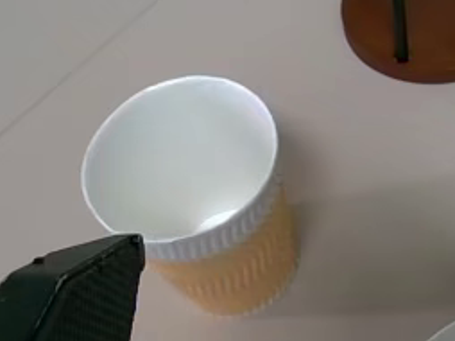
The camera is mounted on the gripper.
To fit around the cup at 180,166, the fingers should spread 6.8 cm.
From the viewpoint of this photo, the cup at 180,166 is 28.9 cm away.
